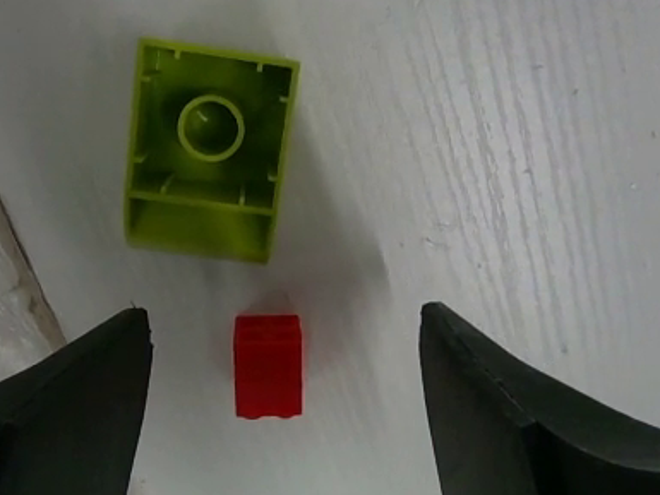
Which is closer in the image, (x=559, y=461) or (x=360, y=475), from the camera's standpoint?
(x=559, y=461)

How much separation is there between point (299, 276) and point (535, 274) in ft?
0.20

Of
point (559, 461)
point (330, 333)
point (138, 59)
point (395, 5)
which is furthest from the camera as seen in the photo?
point (330, 333)

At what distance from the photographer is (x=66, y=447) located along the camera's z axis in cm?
9.6

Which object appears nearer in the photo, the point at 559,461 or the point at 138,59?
the point at 559,461

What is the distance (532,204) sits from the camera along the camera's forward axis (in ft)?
0.55

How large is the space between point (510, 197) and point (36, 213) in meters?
0.11

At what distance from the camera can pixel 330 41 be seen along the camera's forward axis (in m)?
0.15

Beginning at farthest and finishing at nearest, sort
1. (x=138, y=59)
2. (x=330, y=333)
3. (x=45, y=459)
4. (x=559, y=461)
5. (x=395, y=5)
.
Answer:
(x=330, y=333) → (x=395, y=5) → (x=138, y=59) → (x=45, y=459) → (x=559, y=461)

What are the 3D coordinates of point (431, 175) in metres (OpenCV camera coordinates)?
(0.024, -0.017, 0.163)

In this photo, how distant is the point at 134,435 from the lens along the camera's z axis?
134 mm

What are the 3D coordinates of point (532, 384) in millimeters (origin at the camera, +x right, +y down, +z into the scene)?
(29, 19, 97)

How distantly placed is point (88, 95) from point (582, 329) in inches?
5.34

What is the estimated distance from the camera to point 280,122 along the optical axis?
5.45 inches

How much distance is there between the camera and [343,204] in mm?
163

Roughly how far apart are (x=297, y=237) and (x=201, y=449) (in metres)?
0.06

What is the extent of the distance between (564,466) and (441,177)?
0.342ft

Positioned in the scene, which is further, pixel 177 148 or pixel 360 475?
pixel 360 475

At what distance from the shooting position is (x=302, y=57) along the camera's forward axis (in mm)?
152

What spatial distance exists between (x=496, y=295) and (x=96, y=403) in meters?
0.10

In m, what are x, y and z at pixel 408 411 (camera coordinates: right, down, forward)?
(0.021, 0.044, 0.181)

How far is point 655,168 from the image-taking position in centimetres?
16.8

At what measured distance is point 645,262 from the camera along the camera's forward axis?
17.5cm
